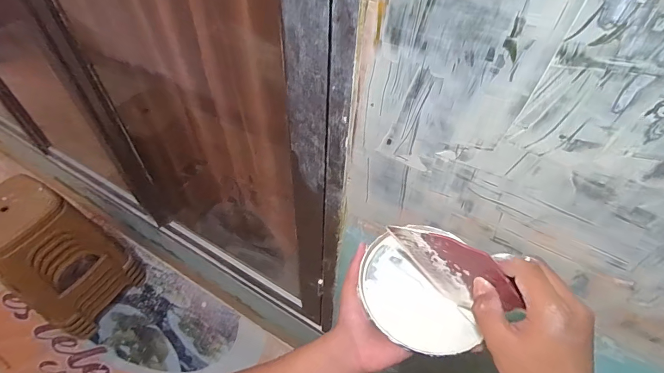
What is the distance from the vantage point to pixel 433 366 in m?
0.986

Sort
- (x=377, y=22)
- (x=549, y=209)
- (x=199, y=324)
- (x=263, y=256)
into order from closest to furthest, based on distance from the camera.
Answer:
(x=377, y=22)
(x=549, y=209)
(x=199, y=324)
(x=263, y=256)

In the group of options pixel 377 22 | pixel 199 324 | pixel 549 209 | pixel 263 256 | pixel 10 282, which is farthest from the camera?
pixel 263 256

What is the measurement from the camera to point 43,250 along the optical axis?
111.6 cm

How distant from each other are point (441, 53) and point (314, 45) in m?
0.155

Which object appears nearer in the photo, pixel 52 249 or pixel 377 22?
pixel 377 22

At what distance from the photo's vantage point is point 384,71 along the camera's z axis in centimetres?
40.4

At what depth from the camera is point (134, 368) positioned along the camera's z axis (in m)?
1.335

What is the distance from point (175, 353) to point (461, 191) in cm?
136.6

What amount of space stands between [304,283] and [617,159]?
2.504 feet

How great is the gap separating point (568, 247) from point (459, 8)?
29.8cm

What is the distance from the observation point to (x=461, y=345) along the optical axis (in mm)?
374

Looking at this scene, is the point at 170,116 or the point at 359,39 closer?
the point at 359,39

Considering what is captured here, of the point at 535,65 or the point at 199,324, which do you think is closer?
the point at 535,65

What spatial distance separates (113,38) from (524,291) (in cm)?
126.4

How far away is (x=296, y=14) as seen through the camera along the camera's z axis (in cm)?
42.6

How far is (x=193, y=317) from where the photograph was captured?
146.9 cm

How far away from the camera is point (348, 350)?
392 millimetres

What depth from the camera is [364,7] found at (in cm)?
36.7

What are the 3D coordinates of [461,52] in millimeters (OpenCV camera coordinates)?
(120, -125, 348)

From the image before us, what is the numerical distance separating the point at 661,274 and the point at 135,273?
1.687 meters

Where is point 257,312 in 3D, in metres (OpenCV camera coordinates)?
(-0.288, 0.487, 1.390)

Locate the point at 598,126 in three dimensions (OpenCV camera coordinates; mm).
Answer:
(232, -52, 330)
